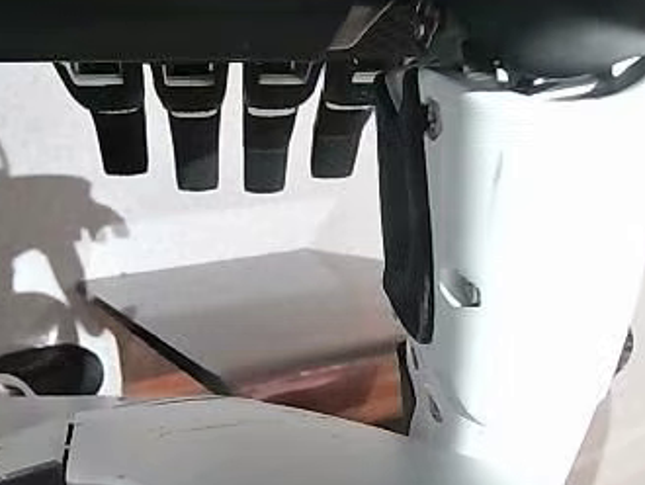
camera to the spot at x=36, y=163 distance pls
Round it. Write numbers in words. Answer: Fifty-six centimetres.
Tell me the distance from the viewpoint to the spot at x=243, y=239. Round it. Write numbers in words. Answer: Sixty-seven centimetres.
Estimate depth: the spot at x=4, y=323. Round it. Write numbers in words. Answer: Fifty-four centimetres.
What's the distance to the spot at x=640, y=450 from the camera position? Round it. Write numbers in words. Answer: One hundred centimetres.
